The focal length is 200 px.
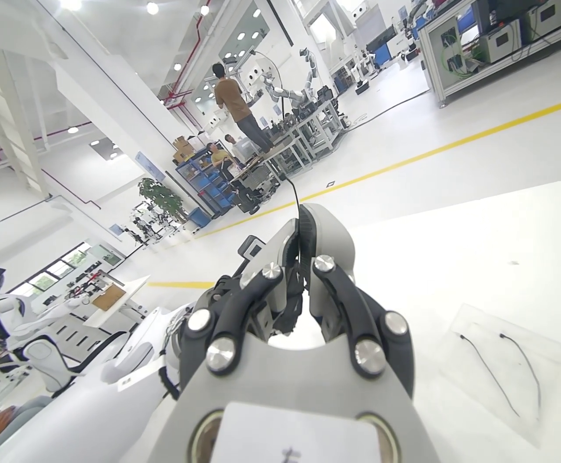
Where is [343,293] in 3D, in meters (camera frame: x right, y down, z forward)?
(0.018, 0.029, 0.074)

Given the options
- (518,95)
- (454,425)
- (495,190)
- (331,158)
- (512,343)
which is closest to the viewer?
(454,425)

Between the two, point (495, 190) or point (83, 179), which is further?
point (83, 179)

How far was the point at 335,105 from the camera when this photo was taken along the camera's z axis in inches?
170.04

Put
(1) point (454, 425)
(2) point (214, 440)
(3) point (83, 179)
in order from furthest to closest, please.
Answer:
(3) point (83, 179) → (1) point (454, 425) → (2) point (214, 440)

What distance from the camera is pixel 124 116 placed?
13.071 ft

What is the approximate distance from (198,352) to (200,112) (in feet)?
25.429

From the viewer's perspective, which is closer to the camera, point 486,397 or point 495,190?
point 486,397

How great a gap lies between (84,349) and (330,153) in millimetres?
4473

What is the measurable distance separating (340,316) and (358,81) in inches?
276.42

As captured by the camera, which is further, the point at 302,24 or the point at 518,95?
the point at 302,24

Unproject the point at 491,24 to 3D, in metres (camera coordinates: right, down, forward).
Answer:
(2.226, -2.199, 2.216)

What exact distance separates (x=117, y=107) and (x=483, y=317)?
228.58 inches

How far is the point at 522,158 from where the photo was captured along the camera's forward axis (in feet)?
4.237

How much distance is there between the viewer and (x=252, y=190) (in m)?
3.978

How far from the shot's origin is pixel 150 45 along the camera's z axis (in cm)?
462.9

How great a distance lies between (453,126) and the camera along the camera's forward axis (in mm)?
2055

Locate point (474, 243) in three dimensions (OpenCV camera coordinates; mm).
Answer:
(343, 51, 377)

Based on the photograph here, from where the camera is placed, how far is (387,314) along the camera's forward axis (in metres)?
0.068

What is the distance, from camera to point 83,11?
3.446m

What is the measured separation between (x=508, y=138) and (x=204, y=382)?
2.272 m

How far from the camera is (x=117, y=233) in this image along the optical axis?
579.8cm

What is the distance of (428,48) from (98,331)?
5169mm
